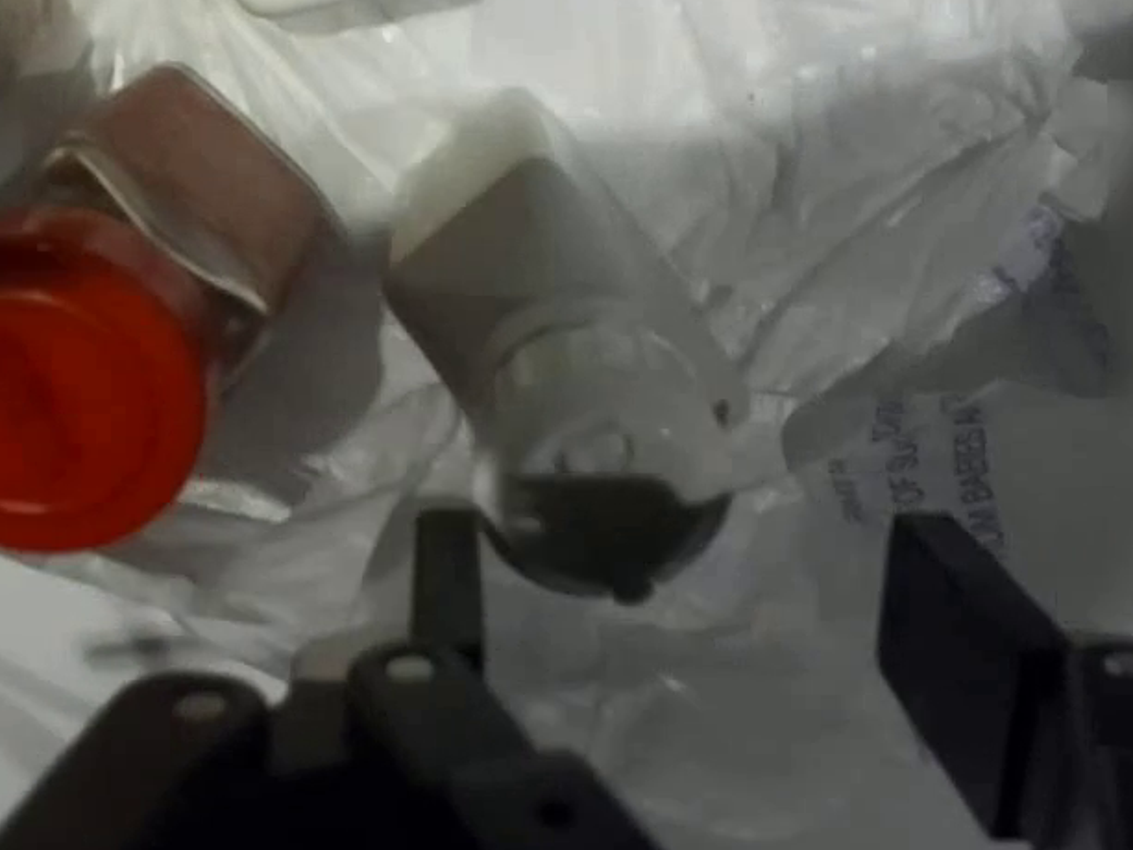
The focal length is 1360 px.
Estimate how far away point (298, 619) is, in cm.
25.6
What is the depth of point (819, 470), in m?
0.262
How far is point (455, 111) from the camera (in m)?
0.259
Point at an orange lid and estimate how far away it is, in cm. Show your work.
Location: (30, 355)
Edges: (33, 242), (33, 551)
Size in pixels = 551 - 242 = 309 px
Physical size: about 4.0 cm
Depth = focal length * physical size / size in pixels = 1360 * 4.0 / 309 = 17.6 cm
